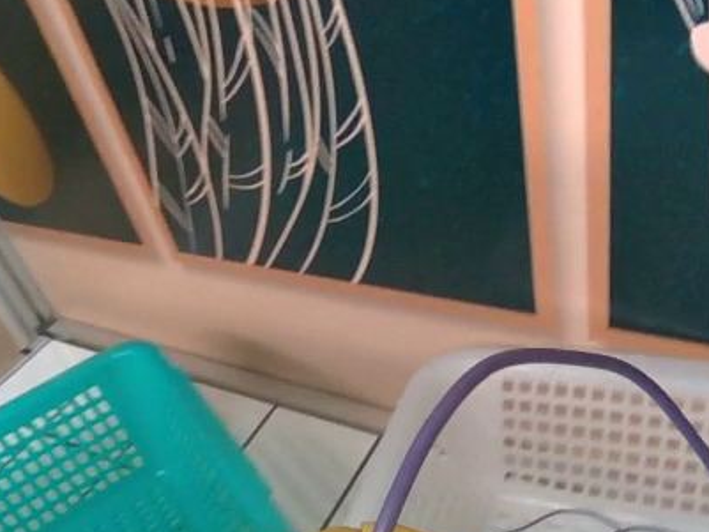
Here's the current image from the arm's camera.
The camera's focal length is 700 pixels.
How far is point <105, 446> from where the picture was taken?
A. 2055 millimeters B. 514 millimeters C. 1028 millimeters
B
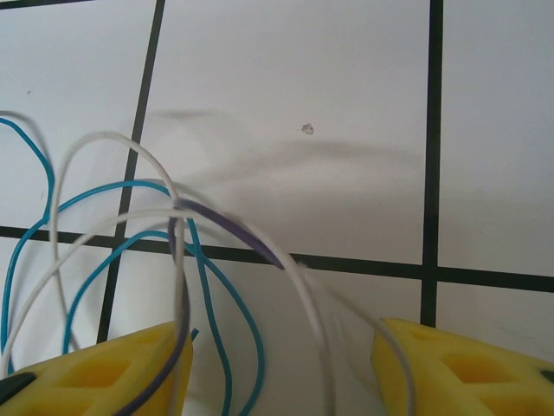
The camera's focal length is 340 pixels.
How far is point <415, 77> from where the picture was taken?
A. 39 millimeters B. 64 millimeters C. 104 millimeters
C
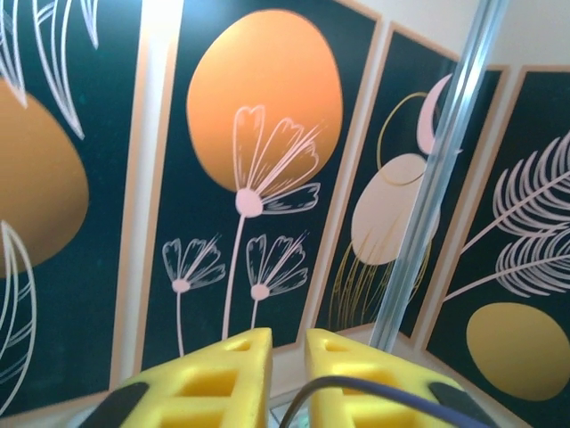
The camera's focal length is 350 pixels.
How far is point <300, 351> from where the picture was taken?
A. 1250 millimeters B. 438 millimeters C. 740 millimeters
C
